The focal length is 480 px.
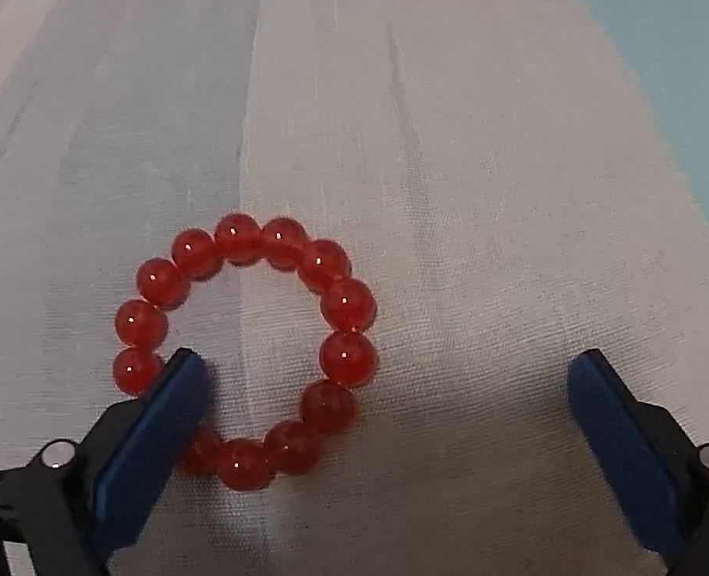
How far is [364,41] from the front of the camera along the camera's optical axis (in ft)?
0.56

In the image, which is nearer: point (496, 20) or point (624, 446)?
point (624, 446)

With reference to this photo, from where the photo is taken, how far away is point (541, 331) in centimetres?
11.9

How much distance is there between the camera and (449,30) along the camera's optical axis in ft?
0.56

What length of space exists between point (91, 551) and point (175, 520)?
0.191ft

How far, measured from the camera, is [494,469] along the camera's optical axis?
10.7 centimetres

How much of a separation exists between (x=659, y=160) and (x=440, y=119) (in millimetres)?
79

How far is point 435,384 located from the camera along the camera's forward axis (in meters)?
0.12

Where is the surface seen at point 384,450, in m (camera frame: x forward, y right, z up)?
(0.111, 0.007, -0.040)

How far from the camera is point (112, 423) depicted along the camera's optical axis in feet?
0.27

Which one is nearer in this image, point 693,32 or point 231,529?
point 231,529

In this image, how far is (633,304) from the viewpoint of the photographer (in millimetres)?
118

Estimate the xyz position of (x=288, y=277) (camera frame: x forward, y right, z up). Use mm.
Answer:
(131, -18, 3)

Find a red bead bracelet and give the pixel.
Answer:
[246, 343]

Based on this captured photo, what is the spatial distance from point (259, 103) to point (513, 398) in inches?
5.04

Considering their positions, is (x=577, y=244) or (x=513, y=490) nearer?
(x=513, y=490)

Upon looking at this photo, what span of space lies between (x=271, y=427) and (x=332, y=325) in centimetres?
3.1

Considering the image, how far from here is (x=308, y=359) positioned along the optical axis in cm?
12.2
